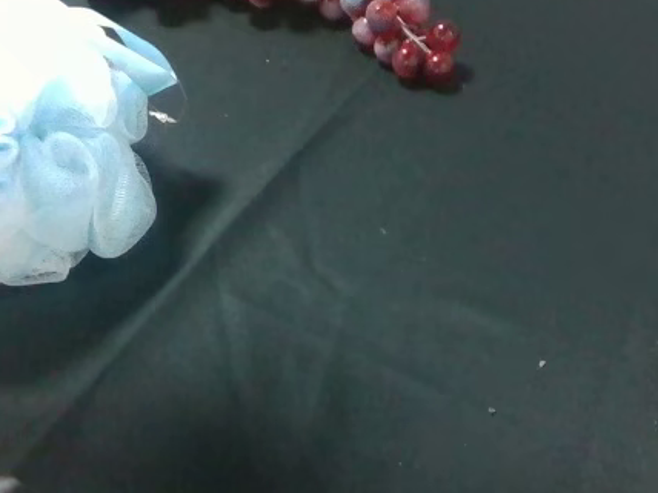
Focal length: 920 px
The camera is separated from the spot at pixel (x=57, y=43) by 435 millimetres.
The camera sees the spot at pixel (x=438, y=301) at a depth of 452 millimetres.
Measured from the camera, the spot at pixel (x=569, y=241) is 478 millimetres away.
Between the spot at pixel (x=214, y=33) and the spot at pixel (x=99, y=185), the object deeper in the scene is the spot at pixel (x=214, y=33).
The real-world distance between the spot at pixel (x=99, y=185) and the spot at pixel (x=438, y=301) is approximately 170 millimetres.
